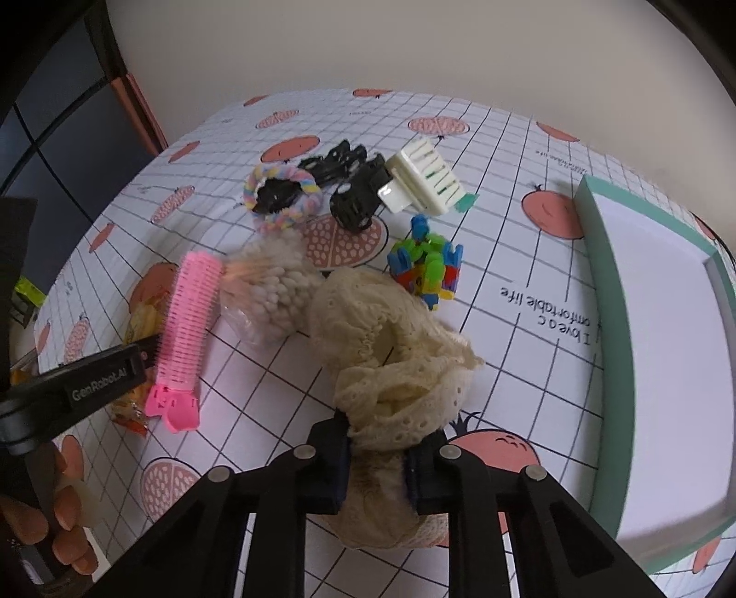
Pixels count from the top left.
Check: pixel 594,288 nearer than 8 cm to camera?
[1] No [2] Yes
1
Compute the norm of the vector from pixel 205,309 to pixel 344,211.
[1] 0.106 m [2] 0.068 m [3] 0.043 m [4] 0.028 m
1
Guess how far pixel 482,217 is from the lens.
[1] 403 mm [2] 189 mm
2
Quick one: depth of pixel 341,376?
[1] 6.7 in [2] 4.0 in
2
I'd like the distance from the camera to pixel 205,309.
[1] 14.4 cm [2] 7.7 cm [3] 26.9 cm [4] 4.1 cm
1
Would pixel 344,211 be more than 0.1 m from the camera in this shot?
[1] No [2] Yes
2
